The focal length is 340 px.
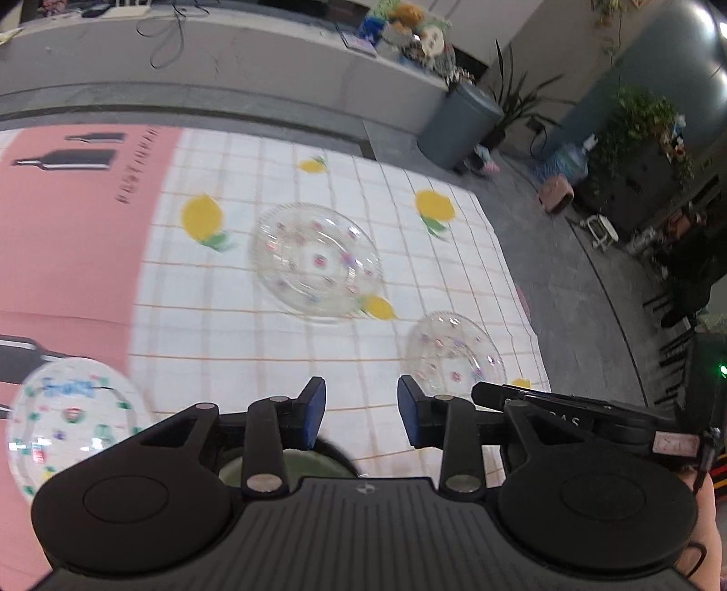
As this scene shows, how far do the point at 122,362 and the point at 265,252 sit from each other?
0.19 metres

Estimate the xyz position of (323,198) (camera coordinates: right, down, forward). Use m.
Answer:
(-0.055, -0.140, 0.433)

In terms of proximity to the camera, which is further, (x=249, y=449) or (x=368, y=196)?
(x=368, y=196)

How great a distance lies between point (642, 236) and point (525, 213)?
2.32m

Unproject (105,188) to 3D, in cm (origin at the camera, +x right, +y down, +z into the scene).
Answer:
(-30.5, -13.5, 29.3)

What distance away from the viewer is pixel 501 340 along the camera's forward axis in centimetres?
45.3

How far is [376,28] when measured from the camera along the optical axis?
1.20 m

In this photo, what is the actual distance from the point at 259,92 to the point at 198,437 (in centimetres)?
154.0

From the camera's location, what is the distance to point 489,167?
5.278 feet

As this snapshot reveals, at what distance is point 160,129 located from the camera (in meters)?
0.37

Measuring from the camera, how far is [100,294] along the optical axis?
9.72 inches

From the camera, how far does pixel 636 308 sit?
6.835 feet

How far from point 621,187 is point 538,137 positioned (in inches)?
34.86

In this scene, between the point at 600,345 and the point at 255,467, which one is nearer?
the point at 255,467

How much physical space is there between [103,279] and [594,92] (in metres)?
2.68

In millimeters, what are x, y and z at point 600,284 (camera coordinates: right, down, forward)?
(1550, -130, 1839)

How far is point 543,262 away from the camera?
5.043 feet

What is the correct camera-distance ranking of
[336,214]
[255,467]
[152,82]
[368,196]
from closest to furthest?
[255,467], [336,214], [368,196], [152,82]

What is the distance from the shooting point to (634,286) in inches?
91.82

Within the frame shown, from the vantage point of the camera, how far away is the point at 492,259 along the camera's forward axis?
544 mm

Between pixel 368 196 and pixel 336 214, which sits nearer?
pixel 336 214

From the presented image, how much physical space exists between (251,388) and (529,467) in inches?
10.18

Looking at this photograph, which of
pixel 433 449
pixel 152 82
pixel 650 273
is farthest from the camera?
pixel 650 273
